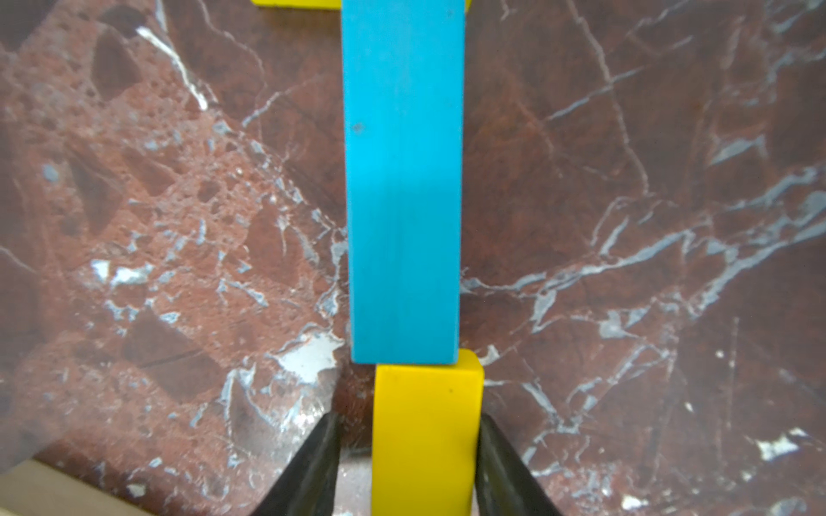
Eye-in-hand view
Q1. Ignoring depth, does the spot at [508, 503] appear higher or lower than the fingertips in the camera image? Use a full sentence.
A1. In the camera image, the spot at [508, 503] appears lower than the fingertips.

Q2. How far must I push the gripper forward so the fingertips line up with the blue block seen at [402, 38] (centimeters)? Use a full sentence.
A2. The remaining forward travel before the fingers are even with the blue block seen at [402, 38] is 2.1 centimeters.

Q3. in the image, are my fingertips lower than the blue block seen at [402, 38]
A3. Yes.

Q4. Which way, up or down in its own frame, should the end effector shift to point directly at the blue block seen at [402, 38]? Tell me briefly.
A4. Move the gripper up.

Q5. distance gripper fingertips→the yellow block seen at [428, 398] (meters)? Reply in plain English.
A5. Straight-line range from the fingertips to the yellow block seen at [428, 398]: 0.022 meters.

